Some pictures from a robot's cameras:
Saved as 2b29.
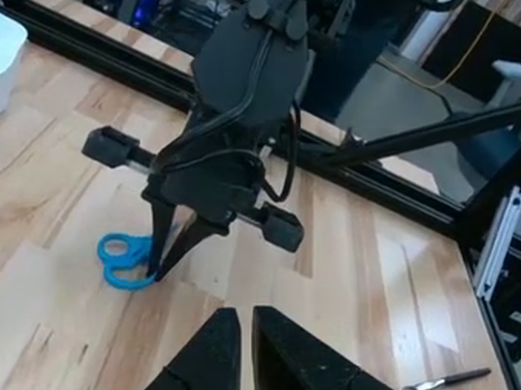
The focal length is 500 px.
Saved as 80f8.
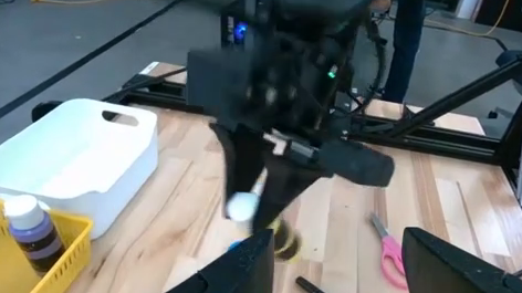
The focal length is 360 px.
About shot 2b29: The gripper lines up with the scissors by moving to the left.
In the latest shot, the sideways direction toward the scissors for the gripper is right.
